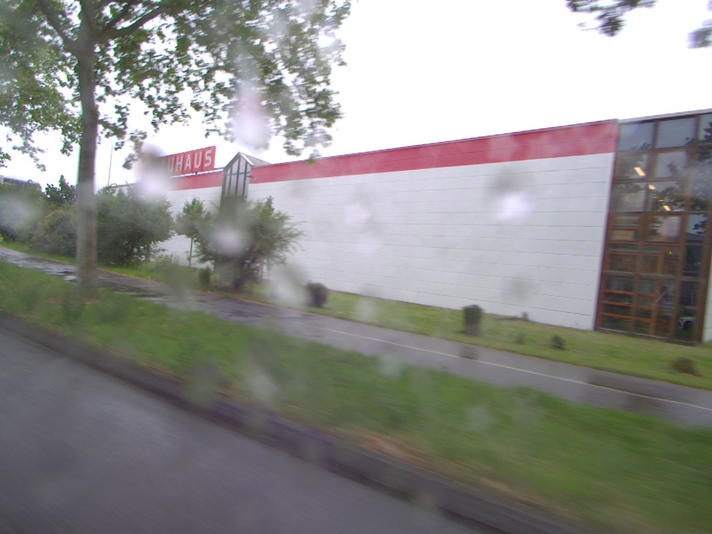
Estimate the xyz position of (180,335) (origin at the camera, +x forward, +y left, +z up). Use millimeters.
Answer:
(7497, 3059, -1148)

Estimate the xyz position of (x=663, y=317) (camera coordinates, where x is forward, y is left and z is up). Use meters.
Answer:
(20.40, -13.87, -2.20)

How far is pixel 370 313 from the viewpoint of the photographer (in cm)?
1586

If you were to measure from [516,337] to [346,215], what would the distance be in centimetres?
1796

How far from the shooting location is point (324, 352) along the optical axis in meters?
6.96

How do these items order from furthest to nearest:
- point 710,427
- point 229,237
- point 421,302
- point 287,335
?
point 421,302, point 229,237, point 287,335, point 710,427

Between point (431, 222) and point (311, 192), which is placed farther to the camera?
point (311, 192)

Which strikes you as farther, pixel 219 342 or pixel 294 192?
pixel 294 192

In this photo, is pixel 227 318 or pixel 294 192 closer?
pixel 227 318

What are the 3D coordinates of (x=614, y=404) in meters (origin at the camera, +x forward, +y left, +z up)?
(6.16, -3.56, -1.82)

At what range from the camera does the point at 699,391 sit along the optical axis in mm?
8751

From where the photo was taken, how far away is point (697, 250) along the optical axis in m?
17.4

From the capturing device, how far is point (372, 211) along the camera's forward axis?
2800 cm

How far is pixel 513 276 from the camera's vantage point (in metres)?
21.8

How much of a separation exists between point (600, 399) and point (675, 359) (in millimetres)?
6740

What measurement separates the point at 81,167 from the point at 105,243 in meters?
16.0

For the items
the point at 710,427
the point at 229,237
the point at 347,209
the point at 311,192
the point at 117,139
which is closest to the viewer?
the point at 710,427

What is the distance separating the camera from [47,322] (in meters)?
7.30

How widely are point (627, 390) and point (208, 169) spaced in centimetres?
4030

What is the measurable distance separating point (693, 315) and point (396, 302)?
1300 centimetres

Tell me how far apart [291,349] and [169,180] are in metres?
44.7

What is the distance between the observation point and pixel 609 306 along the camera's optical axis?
2025 cm

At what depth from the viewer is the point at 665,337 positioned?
1785 cm
